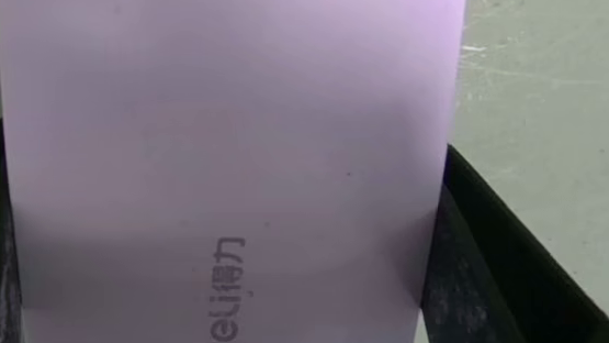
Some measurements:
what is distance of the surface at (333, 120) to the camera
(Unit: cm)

10.2 cm

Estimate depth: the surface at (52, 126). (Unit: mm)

94 mm

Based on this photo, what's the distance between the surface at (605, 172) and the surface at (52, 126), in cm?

10.3 cm

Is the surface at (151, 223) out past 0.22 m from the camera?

no

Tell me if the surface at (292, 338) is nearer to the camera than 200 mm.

yes

